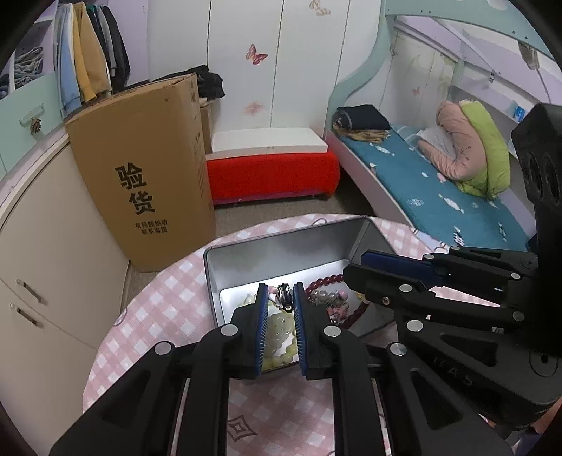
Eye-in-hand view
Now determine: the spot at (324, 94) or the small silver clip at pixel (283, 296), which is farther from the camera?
the spot at (324, 94)
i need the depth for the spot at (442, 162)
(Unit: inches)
~41.2 inches
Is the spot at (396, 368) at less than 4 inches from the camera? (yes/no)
yes
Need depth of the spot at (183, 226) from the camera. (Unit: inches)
~32.6 inches
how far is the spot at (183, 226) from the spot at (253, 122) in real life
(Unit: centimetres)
~85.9 centimetres
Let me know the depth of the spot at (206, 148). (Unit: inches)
~39.9 inches
